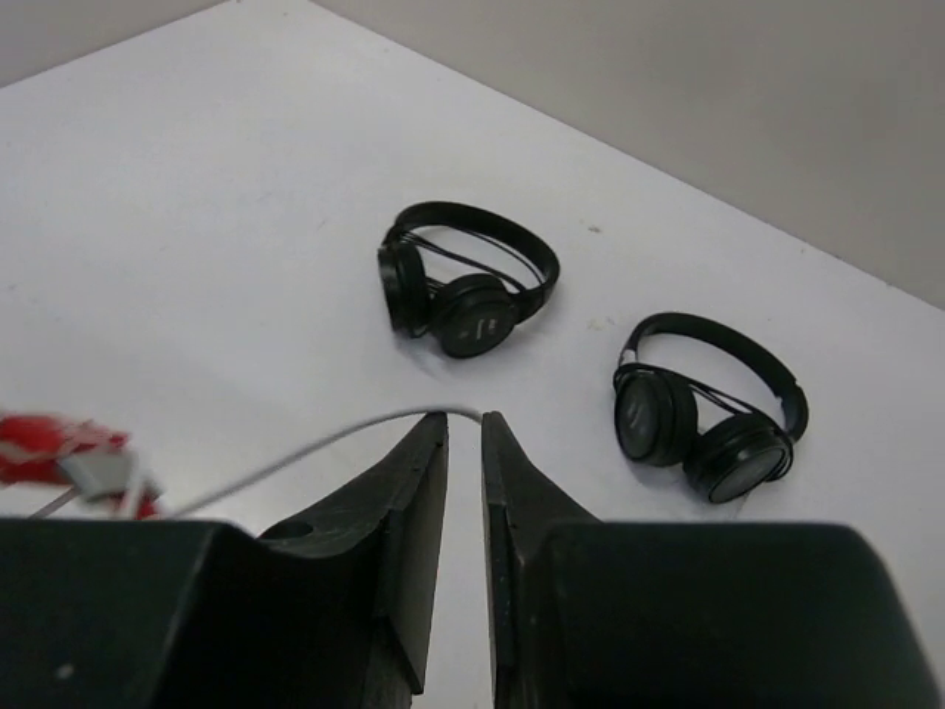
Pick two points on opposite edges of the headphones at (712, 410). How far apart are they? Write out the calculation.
Physical size ≈ 13.2 cm
Endpoints: (621, 361), (791, 453)
Size in pixels = √((791 − 621)² + (453 − 361)²) = 193 px
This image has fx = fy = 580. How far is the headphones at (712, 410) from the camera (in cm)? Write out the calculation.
Depth = focal length × physical size ÷ size in pixels = 580 × 13.2 ÷ 193 = 39.7 cm
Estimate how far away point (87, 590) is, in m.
0.031
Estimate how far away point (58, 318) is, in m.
0.434
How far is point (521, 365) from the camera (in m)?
0.473
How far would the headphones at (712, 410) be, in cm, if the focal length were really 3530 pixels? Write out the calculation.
Depth = focal length × physical size ÷ size in pixels = 3530 × 13.2 ÷ 193 = 241.4 cm
